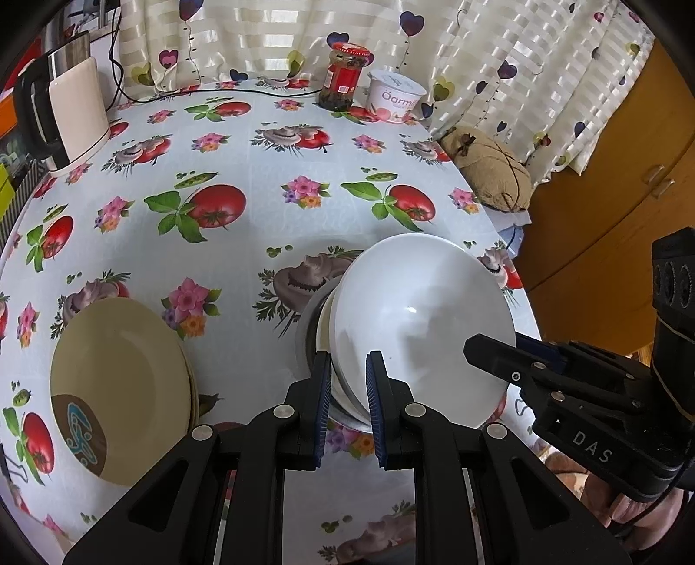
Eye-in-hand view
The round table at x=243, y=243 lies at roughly 24.7 centimeters from the camera.
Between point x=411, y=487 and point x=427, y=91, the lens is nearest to point x=411, y=487.
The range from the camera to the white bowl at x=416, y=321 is 17.2 centimeters.
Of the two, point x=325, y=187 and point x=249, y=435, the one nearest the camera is point x=249, y=435.
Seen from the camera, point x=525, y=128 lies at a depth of 61.3 centimeters.
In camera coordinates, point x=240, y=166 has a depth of 29.2 centimeters.
